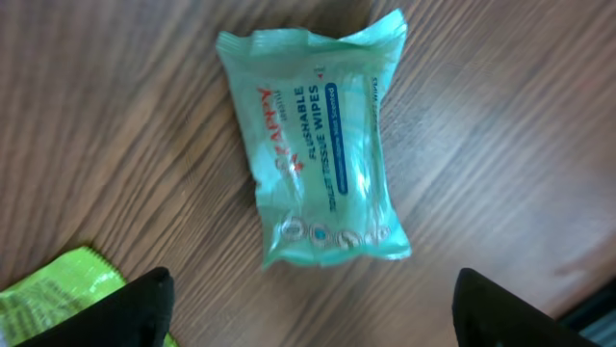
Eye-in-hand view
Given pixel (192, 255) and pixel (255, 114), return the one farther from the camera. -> pixel (192, 255)
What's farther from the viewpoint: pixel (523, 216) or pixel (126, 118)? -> pixel (523, 216)
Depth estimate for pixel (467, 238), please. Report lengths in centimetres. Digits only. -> 22.3
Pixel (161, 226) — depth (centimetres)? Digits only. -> 19.3
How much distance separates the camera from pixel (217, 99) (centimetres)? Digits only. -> 16.1
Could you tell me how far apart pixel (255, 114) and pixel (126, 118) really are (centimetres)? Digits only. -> 7.3
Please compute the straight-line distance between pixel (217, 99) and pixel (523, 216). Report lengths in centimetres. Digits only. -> 21.7
